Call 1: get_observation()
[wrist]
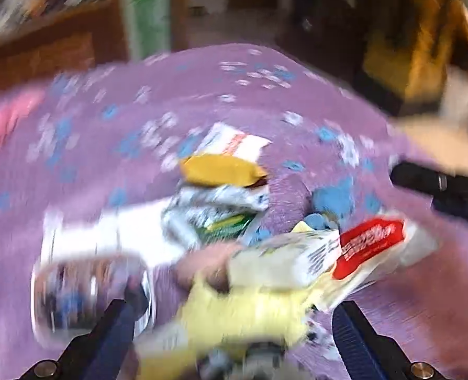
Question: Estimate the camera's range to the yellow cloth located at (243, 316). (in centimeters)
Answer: Roughly 17.7 centimetres.

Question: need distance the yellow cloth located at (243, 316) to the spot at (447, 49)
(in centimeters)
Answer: Roughly 235.5 centimetres.

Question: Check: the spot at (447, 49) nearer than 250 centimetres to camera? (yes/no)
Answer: Yes.

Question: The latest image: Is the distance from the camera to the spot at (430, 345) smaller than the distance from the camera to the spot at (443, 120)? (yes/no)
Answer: Yes.

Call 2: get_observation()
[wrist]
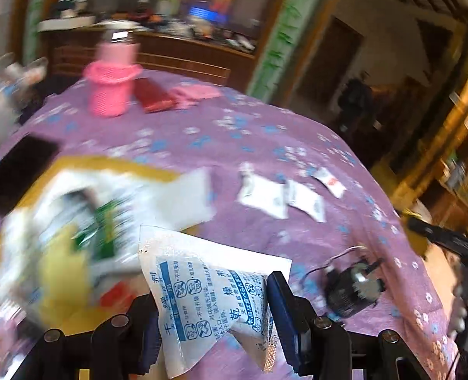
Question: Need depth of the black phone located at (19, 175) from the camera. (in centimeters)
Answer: Roughly 21.5 centimetres.

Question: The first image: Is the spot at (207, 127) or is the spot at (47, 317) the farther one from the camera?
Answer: The spot at (207, 127).

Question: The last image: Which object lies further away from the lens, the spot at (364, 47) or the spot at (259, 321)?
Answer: The spot at (364, 47).

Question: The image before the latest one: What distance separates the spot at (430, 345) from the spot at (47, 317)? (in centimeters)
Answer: Roughly 30.9 centimetres.

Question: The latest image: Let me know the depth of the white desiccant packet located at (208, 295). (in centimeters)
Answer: Roughly 9.8 centimetres.

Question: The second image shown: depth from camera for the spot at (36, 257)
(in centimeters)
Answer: Roughly 14.2 centimetres.

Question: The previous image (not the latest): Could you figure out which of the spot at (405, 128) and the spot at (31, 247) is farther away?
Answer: The spot at (405, 128).

